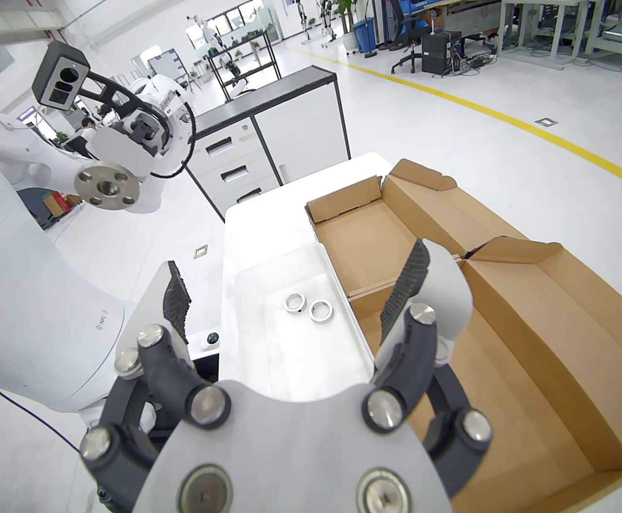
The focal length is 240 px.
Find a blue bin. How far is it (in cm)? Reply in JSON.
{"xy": [366, 38], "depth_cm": 416.4}
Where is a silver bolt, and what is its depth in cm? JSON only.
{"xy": [95, 442], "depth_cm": 5.4}
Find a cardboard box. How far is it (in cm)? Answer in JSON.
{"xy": [536, 358], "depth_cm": 29.0}
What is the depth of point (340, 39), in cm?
529.1
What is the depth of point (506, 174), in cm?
147.9
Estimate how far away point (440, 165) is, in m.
1.755
